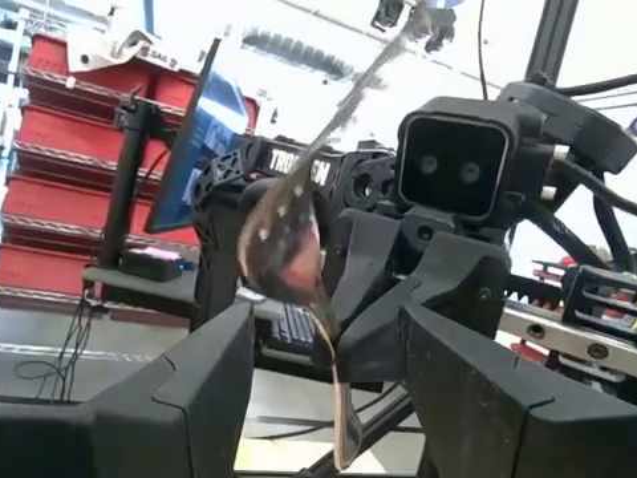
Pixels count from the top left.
Say whether the surface at column 592, row 377 is located less than 10 cm from the camera that shot this. Return a boolean.
False
Range to the surface at column 487, row 221 in cm? No need to be exact.
Approximately 20 cm.
The surface at column 64, row 89 is how far from the camera in cm? No need to be exact.
Approximately 186 cm.
What distance is the surface at column 161, row 329 from the camera at in cm? No need to be exact.
Approximately 293 cm.
